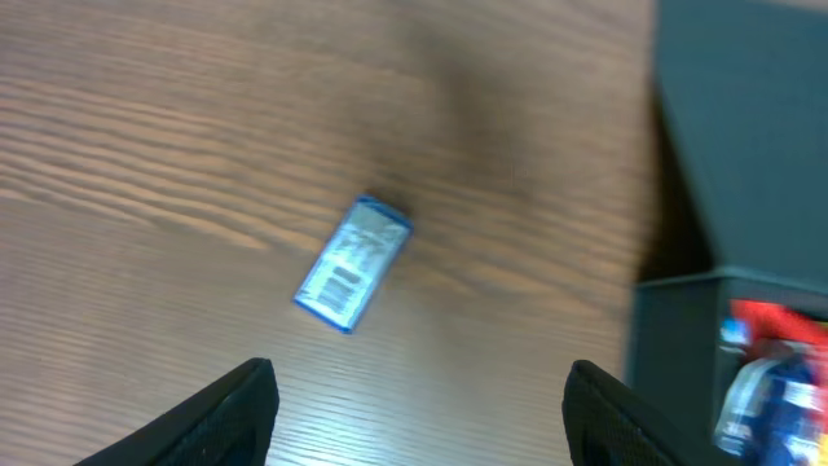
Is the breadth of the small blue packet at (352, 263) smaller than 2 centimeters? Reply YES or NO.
NO
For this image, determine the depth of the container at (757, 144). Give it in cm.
The depth is 26.4 centimeters.
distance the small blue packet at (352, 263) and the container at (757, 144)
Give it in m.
Around 0.266 meters.
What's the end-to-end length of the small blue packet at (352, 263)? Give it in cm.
Around 7.9 centimeters long.
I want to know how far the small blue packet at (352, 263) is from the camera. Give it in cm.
Roughly 24.9 centimeters.
